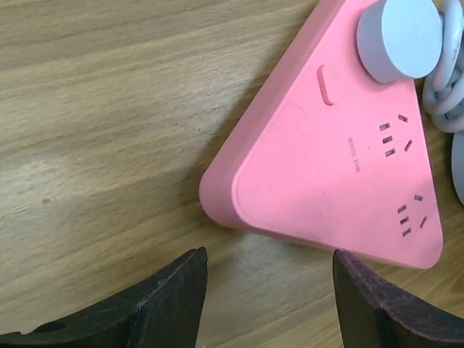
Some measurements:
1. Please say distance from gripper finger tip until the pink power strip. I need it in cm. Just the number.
4.3
